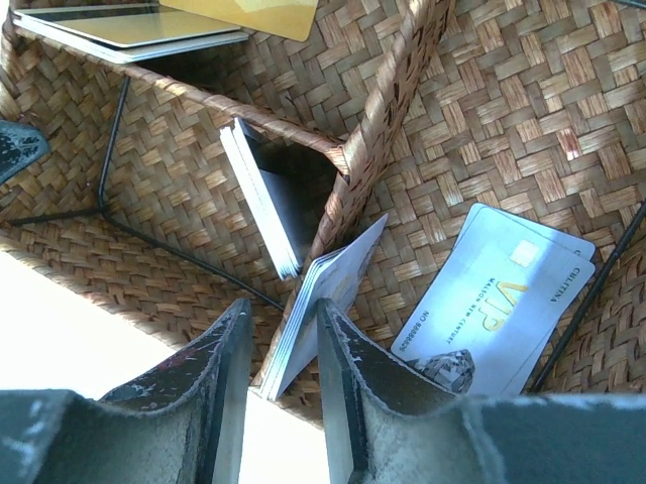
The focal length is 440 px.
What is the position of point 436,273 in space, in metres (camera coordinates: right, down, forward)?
(0.055, 0.015, 0.216)

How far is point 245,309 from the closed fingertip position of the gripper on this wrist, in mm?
22

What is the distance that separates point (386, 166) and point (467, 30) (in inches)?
2.69

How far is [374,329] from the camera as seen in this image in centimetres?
22.7

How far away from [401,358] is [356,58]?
0.149 metres

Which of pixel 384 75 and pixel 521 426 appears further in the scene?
pixel 384 75

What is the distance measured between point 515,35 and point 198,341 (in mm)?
183

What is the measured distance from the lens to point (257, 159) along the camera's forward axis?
148mm

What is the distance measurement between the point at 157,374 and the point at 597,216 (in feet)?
0.629

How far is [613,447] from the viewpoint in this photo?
0.033 metres

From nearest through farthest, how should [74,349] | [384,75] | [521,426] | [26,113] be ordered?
[521,426]
[384,75]
[26,113]
[74,349]

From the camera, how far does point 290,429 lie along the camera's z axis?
0.251 m

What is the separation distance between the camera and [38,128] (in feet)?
0.632

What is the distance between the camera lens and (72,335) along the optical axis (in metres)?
0.281

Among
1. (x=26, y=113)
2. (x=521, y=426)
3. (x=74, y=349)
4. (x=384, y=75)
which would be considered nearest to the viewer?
(x=521, y=426)

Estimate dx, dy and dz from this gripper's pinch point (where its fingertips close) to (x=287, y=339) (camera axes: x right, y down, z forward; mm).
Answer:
(1, 11, -1)

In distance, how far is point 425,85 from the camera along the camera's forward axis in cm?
20.4

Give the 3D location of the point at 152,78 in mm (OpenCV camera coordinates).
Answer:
(-61, -59, 153)

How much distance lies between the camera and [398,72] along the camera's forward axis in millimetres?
138

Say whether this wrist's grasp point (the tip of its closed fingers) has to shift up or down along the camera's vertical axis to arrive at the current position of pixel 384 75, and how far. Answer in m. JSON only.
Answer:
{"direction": "up", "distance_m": 0.071}

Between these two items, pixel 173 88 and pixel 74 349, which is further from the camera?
pixel 74 349

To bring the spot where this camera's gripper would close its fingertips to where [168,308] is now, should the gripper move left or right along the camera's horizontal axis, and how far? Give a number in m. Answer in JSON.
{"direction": "left", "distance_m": 0.057}

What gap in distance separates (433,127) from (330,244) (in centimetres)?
8.6

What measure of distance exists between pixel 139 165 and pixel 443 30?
175mm

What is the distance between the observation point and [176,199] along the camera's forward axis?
245mm

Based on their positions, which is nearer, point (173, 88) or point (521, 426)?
point (521, 426)

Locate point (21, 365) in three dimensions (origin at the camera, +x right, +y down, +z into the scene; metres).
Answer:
(-0.217, 0.089, 0.297)
